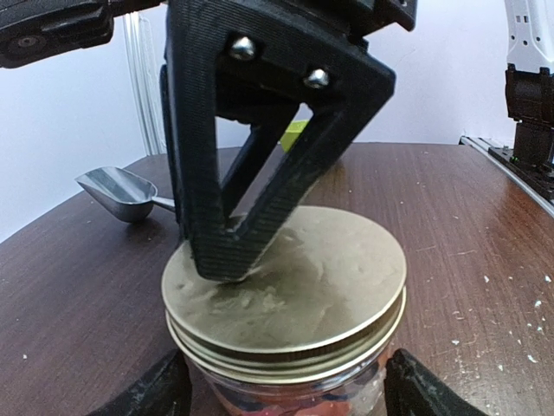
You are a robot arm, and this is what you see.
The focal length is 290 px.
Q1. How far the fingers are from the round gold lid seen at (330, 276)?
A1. 4.1 centimetres

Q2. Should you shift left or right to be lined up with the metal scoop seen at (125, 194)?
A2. Left

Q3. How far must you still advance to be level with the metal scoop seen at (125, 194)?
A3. 22.4 centimetres

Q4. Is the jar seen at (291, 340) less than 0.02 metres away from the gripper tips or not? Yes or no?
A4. No

